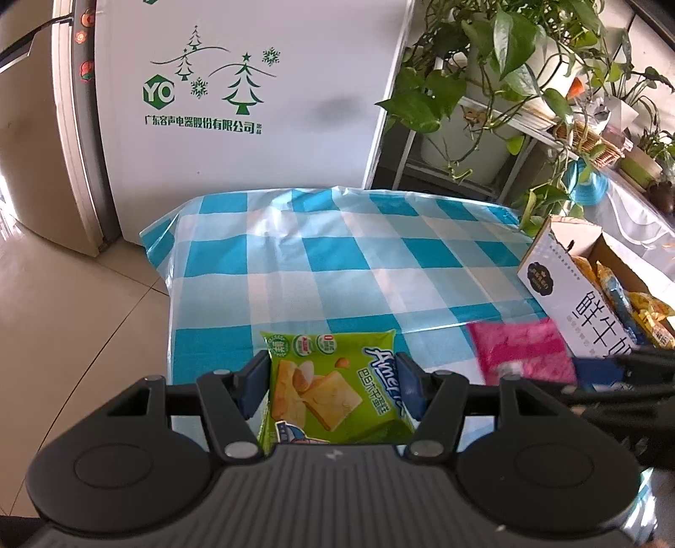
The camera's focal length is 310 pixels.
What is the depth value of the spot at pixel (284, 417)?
12.8 cm.
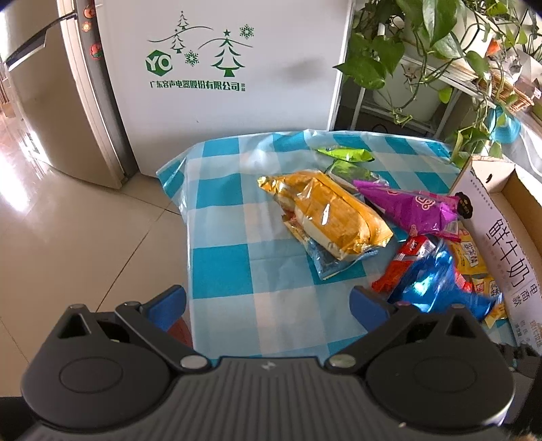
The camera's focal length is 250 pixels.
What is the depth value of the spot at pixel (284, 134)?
40.8 cm.
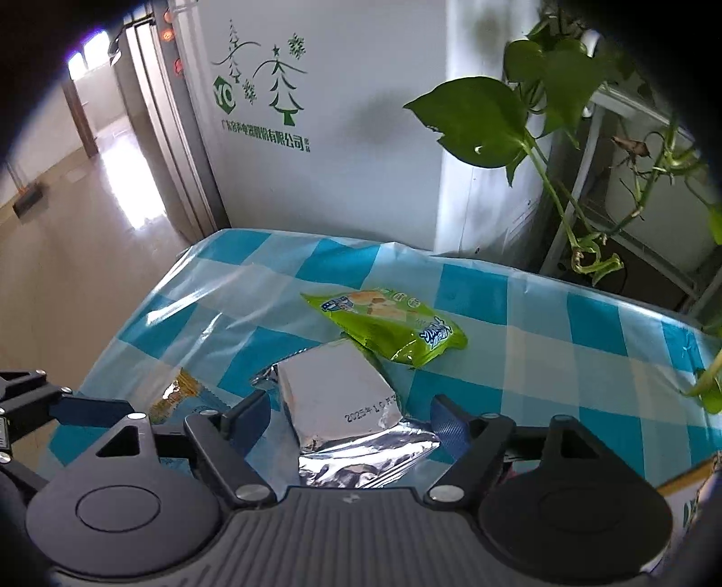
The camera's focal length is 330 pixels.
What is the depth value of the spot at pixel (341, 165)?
29.0 cm.
